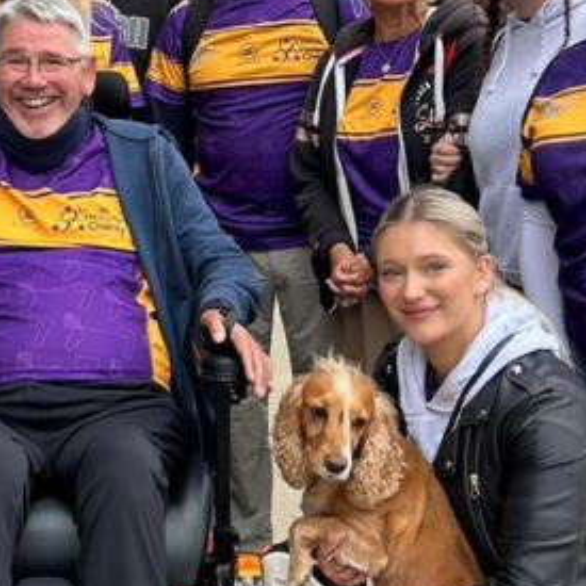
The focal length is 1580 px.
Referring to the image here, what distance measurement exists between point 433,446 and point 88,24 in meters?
1.26

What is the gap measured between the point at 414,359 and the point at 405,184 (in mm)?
1018

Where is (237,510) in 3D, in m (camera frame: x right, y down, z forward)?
(-0.17, 0.68, 4.92)

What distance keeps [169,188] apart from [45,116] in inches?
12.3

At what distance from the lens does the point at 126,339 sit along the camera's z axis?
327 cm

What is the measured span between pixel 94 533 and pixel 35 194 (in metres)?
0.83

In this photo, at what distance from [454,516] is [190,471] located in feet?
1.77

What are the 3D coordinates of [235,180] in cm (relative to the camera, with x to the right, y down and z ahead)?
(-16, -32, 450)

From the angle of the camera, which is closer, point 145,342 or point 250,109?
point 145,342

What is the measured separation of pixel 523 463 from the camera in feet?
9.24

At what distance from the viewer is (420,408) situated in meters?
3.06

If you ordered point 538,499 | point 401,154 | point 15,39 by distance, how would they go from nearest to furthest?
point 538,499 < point 15,39 < point 401,154

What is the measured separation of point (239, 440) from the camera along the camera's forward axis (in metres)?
4.80

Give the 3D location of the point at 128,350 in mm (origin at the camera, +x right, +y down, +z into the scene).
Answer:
(-341, 120, 3272)

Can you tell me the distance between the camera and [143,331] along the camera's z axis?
3.31 meters

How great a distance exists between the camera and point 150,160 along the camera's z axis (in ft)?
11.3

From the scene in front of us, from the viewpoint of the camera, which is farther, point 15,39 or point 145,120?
point 145,120

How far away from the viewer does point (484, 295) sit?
3009 millimetres

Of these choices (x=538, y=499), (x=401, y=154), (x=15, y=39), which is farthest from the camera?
(x=401, y=154)

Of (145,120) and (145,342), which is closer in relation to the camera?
(145,342)

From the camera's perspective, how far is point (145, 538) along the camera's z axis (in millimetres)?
2842

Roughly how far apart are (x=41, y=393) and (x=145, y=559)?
0.50 metres

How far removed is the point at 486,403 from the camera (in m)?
2.89
